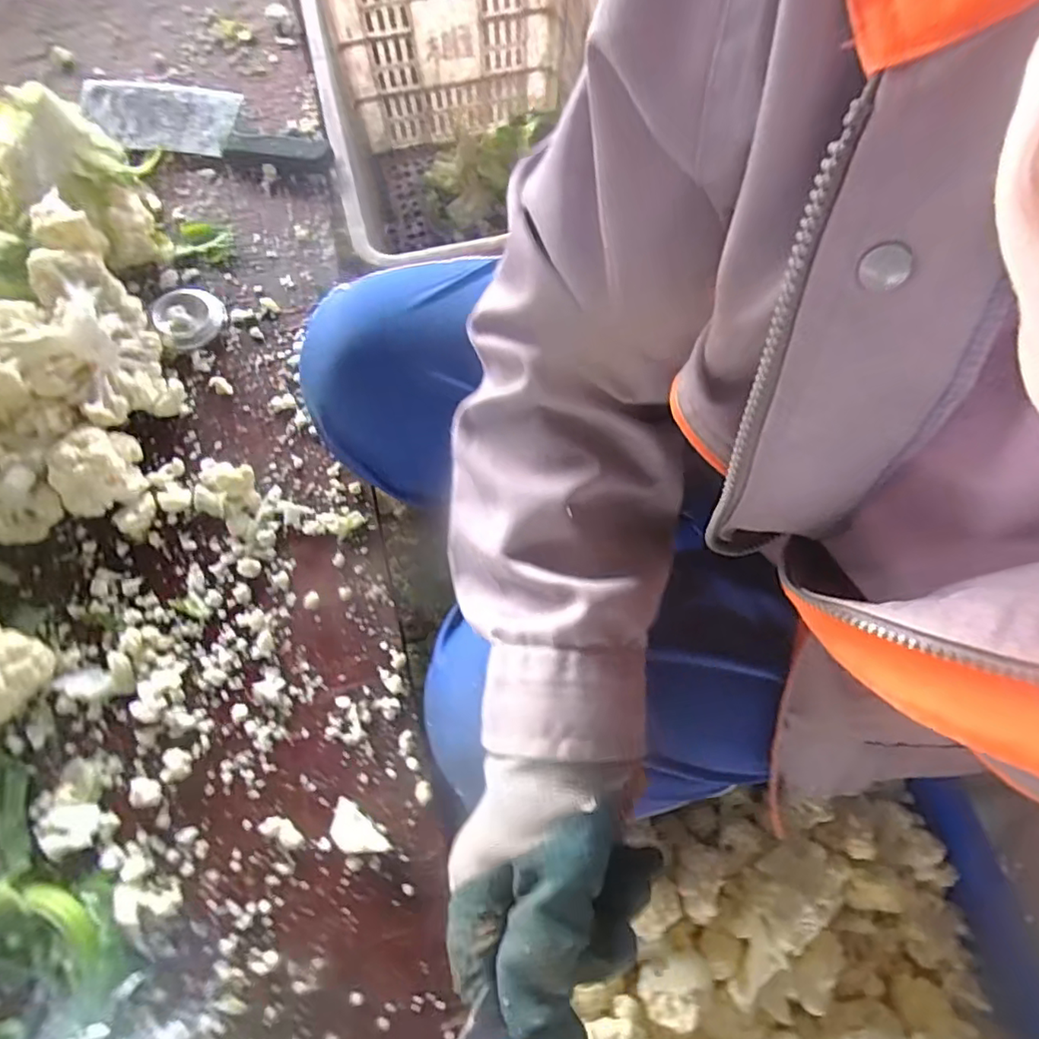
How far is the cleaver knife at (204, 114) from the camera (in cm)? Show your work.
Opposite edges: (88, 119), (325, 142)
Actual size parallel to the image plane ≈ 24.5 cm
Size in the image = sqrt((325 - 88)^2 + (142 - 119)^2) = 238 px
Focal length ≈ 590 px
Depth = focal length * actual size / size in the image = 590 * 24.5 / 238 = 60.7 cm
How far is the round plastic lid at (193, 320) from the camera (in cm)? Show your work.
Opposite edges: (150, 318), (228, 318)
Actual size parallel to the image plane ≈ 7.1 cm
Size in the image = 228 - 150 = 78 px
Depth = focal length * actual size / size in the image = 590 * 7.1 / 78 = 53.7 cm
